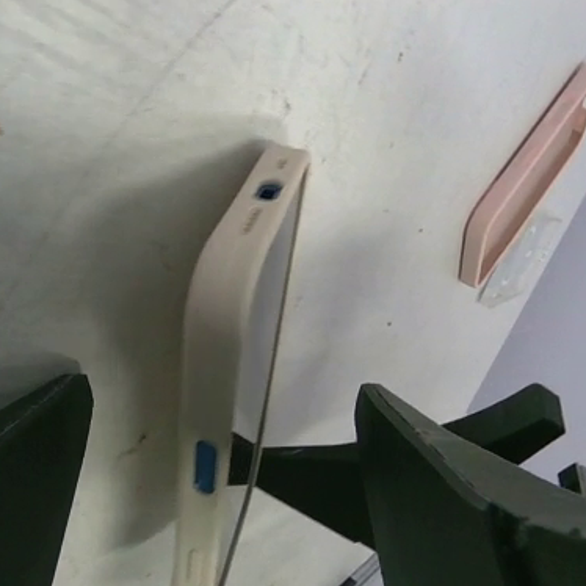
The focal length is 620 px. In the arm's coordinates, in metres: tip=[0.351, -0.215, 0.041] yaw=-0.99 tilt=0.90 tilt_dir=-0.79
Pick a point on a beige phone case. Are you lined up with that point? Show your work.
Beige phone case: pixel (221, 329)
Where the gripper would land, going straight down: (139, 340)
Gap right in the picture ≈ -0.004 m
Gap up in the picture ≈ 0.028 m
Picture right, in the arm's axes = (cos(yaw), sin(yaw)) = (cos(-0.99), sin(-0.99)) = (0.549, -0.836)
Picture up, in the arm's axes = (-sin(yaw), cos(yaw)) = (0.836, 0.549)
Move = gap right · picture right + gap up · picture up = -0.004 · (0.549, -0.836) + 0.028 · (0.836, 0.549) = (0.021, 0.019) m
New position = tip + move = (0.351, -0.215) + (0.021, 0.019) = (0.372, -0.196) m
Distance to move = √(0.021² + 0.019²) = 0.028 m
Lined up (within 0.02 m)? 0.028 ≥ 0.02, so no
